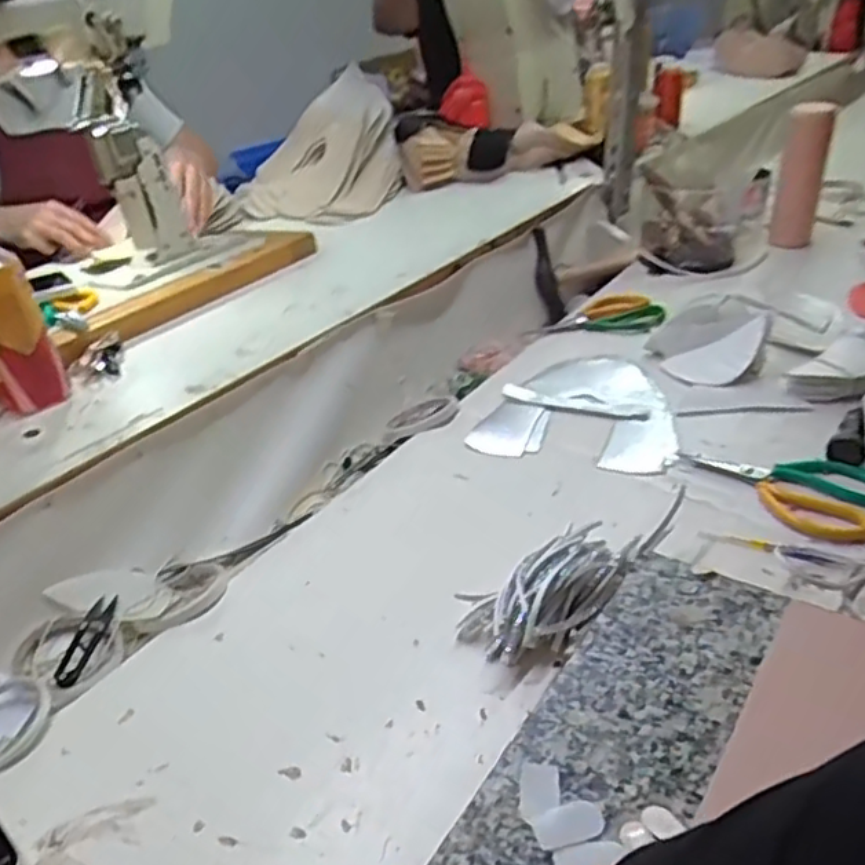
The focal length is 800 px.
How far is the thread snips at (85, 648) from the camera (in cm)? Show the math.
Edge pixels: (115, 595), (64, 690)
Real span ≈ 9.2 cm
Span in the image = √((115 - 64)² + (690 - 595)²) = 108 px
Distance from the camera = focal length × real span / span in the image = 800 × 9.2 / 108 = 68.1 cm
